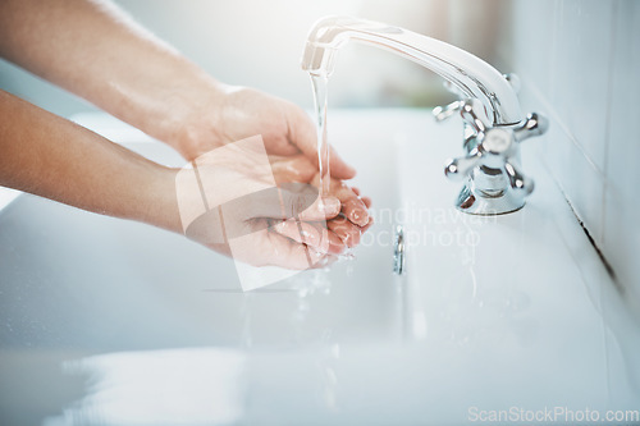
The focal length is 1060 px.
Guess the length of the chrome faucet at pixel (474, 106). Roughly is fine.

My estimate is 200 mm.

How far away does the faucet spout at pixel (417, 53) sit from the point where this was shot? Roughly is fine.

Estimated at 795 mm.

